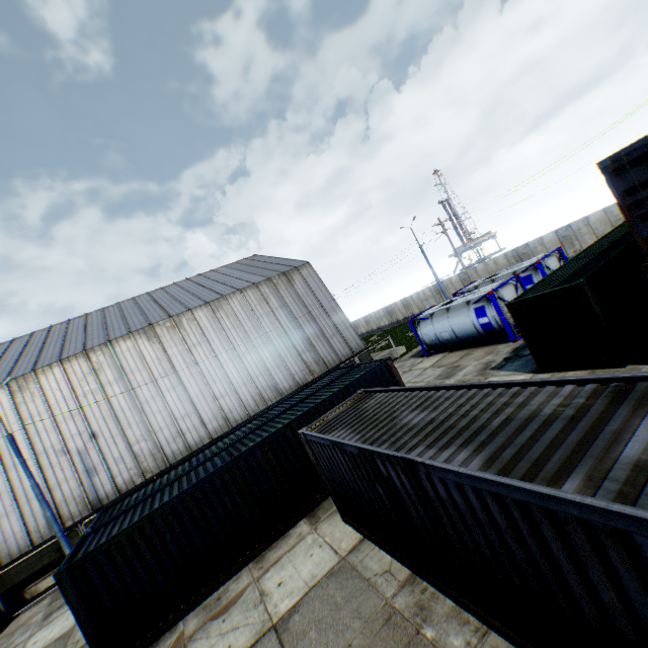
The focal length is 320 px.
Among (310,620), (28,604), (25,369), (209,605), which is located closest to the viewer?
(310,620)

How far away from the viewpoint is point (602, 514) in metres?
2.79

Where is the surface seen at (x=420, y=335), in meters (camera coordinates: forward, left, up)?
(22.84, -6.82, -0.82)

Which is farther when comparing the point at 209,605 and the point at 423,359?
the point at 423,359

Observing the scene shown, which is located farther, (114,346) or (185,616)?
(114,346)

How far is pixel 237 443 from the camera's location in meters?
12.7

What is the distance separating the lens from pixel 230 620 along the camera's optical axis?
26.6 ft

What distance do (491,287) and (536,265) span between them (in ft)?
13.3

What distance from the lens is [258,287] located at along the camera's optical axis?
91.8 ft

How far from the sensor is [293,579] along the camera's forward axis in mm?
8391

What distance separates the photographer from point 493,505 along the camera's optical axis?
12.9ft

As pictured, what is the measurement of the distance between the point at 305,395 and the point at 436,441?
10590 millimetres

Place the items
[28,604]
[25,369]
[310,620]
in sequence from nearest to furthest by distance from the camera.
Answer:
[310,620]
[28,604]
[25,369]

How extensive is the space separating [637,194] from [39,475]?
96.0ft

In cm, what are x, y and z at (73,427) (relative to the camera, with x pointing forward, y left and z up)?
(2016, 1559, -646)

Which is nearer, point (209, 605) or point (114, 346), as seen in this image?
point (209, 605)

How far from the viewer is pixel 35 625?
1325 cm

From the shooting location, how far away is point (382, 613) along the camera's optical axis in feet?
20.6

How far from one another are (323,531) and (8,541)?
63.2 feet

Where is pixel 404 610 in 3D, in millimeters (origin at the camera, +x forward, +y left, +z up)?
(6129, -1523, -5411)

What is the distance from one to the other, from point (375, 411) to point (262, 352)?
725 inches

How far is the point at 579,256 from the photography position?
48.3 ft

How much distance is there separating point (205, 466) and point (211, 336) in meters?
14.4
